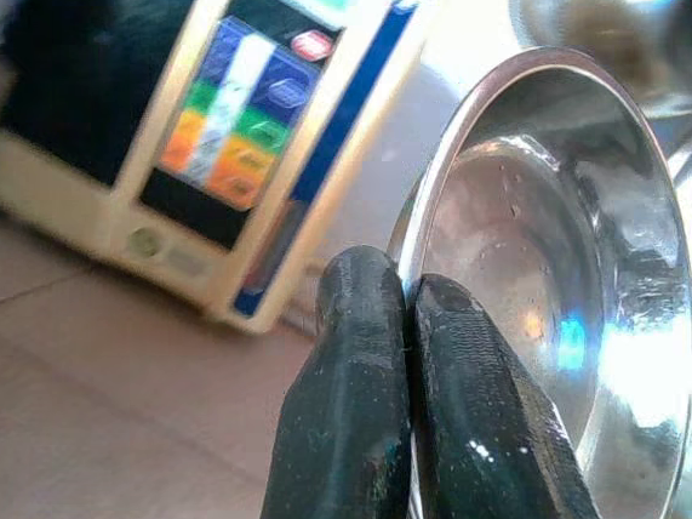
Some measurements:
Depth to the bowl at (544, 296), please. -> 19.2 centimeters
Which is nearer to us in this shot, point (369, 337) or point (425, 235)? -> point (369, 337)
what is distance of point (658, 448) to the camera -> 18.8 centimeters
What's the camera depth reading for point (200, 286)? -> 33.5 centimeters
For this photo, is point (235, 485) or point (464, 52) closer to the camera? -> point (235, 485)
